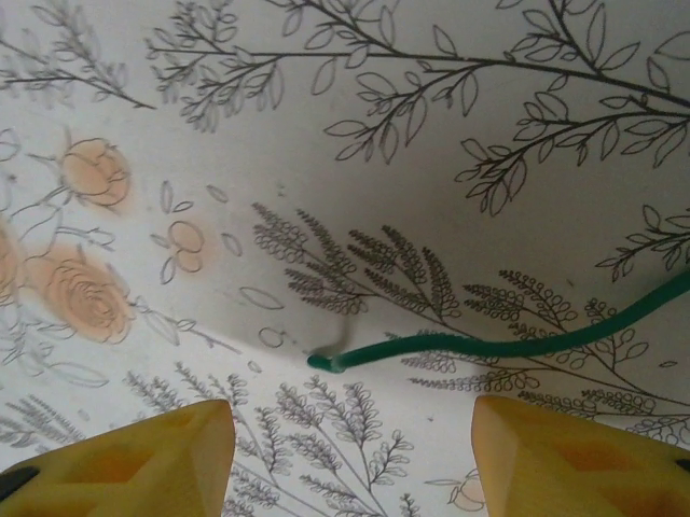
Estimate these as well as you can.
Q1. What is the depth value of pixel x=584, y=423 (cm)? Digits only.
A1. 7.5

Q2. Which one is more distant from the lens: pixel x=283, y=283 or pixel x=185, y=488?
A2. pixel x=283, y=283

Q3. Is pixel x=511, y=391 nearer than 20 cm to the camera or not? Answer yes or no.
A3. Yes.

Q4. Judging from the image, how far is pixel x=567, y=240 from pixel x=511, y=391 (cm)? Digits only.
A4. 3.8

